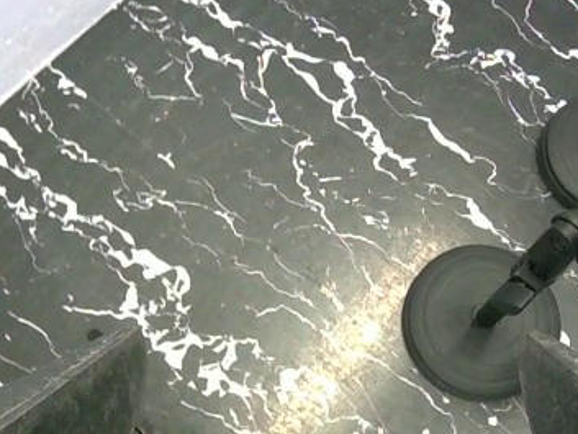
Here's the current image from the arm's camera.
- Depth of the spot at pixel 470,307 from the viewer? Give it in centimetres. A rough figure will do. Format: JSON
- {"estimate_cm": 46}
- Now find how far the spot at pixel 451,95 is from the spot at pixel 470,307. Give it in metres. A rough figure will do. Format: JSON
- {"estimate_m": 0.18}
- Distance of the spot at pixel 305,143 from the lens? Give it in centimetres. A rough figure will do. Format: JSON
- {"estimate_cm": 52}
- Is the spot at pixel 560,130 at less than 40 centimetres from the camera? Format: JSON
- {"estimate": false}
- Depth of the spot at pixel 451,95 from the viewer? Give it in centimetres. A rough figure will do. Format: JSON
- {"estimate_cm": 53}
